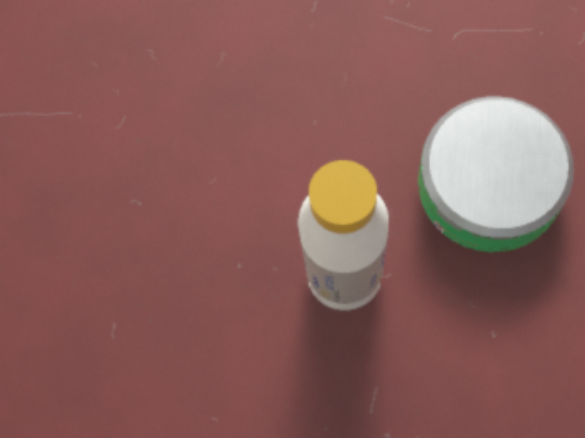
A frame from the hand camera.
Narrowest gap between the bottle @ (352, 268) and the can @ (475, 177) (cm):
3.7 centimetres
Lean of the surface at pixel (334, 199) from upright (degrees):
90°
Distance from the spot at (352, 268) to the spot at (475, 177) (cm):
10.7 centimetres
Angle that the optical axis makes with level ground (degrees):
70°
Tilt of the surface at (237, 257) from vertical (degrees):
90°
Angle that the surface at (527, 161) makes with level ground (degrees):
0°
